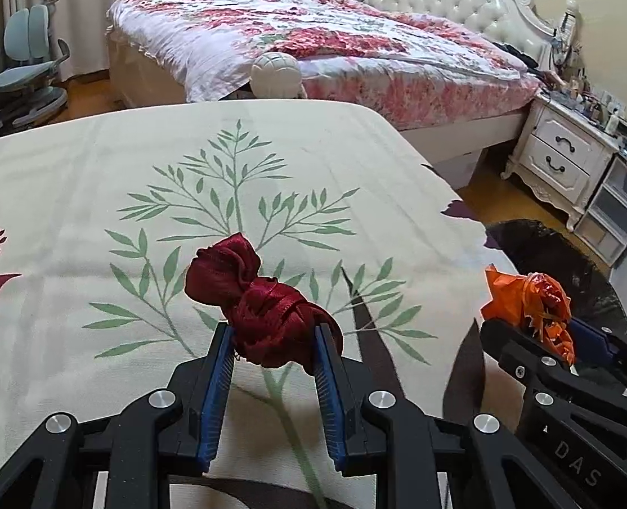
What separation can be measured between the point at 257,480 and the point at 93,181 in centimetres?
23.9

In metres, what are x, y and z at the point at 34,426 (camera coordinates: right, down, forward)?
(-0.122, 0.079, 0.103)

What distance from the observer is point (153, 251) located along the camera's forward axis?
0.618ft

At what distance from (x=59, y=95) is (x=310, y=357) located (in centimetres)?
248.4

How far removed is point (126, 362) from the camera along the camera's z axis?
5.45 inches

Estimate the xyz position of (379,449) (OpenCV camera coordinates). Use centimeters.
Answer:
(1.5, 4.1, 6.5)

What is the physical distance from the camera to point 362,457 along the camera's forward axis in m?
0.06

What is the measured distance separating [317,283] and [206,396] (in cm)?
12.2

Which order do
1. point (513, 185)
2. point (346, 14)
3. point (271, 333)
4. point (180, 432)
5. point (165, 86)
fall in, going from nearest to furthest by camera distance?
point (180, 432) < point (271, 333) < point (165, 86) < point (346, 14) < point (513, 185)

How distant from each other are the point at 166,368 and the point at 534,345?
0.16 m

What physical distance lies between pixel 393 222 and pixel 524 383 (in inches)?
6.06

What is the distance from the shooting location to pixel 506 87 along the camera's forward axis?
3.847 feet

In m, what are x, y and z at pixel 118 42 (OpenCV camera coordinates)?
(-0.911, -1.035, 1.251)

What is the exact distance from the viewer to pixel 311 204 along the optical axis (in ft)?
0.80

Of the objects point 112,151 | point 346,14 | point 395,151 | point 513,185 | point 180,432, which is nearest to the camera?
point 180,432

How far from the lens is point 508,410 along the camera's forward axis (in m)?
0.15

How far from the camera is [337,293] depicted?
0.19 metres

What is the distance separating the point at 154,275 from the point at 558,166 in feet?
6.35

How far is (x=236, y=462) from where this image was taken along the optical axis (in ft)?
0.39

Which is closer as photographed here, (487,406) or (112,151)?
(487,406)

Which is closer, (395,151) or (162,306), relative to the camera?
(162,306)

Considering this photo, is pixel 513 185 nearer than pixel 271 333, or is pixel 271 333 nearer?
pixel 271 333

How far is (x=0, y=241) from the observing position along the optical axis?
16.9cm
